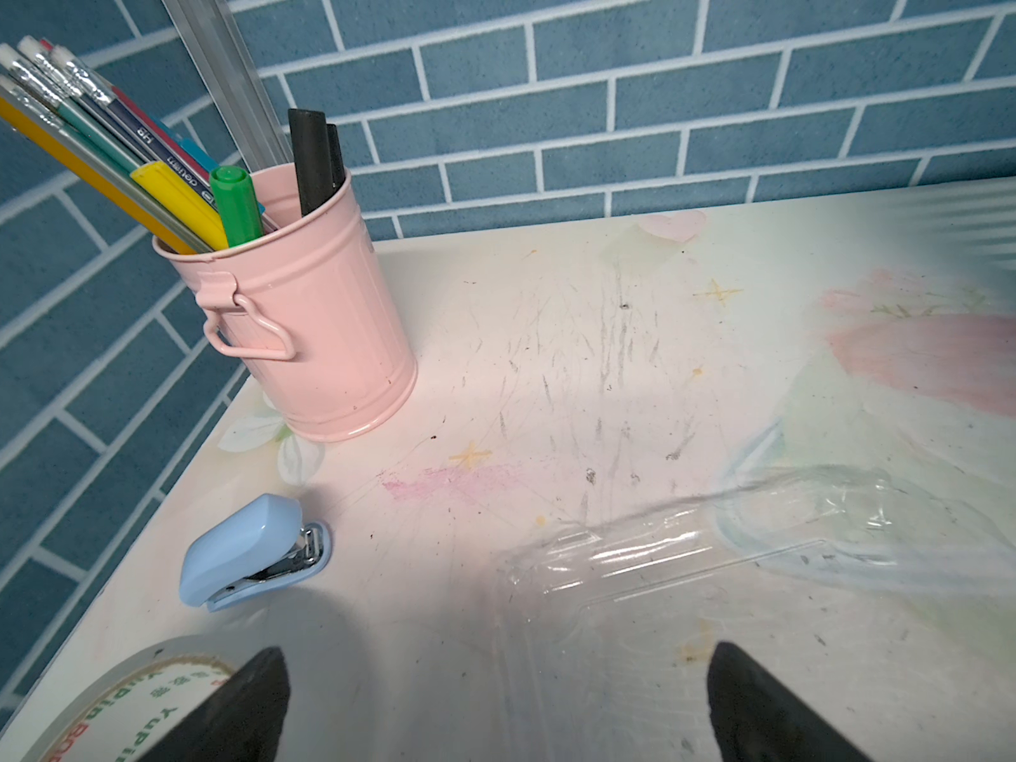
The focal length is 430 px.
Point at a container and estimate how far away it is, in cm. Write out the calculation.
Pixel: (292, 292)
Edge pixels: (223, 353), (377, 263)
Size in pixels = √((377 - 223)² + (353 - 263)²) = 178 px
True size ≈ 8.7 cm
Depth = focal length × true size / size in pixels = 430 × 8.7 / 178 = 21.0 cm
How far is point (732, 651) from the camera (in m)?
0.085
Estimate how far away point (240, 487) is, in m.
0.246
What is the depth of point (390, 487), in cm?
22.8
